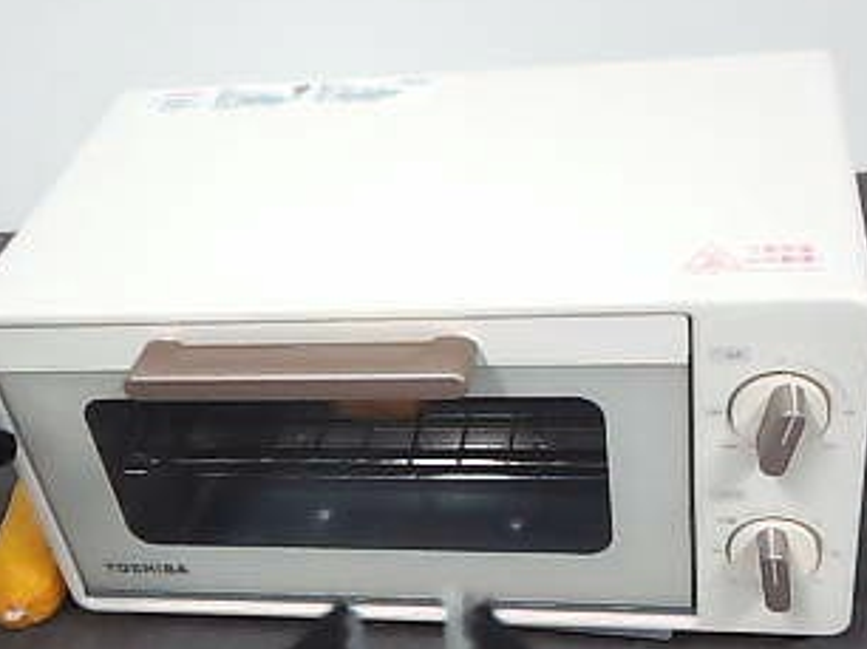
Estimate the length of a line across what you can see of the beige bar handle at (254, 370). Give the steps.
Real span ~ 13.4 cm
Endpoints: (131, 373), (471, 366)
Span in pixels = sqrt((471 - 131)**2 + (373 - 366)**2) = 340 px
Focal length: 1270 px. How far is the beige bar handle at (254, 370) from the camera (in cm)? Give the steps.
Distance = focal length * real span / span in pixels = 1270 * 13.4 / 340 = 50.1 cm
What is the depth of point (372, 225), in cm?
53.4
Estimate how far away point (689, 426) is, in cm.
49.8
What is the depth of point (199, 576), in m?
0.603
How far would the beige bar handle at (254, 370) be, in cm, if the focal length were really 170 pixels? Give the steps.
Distance = focal length * real span / span in pixels = 170 * 13.4 / 340 = 6.7 cm
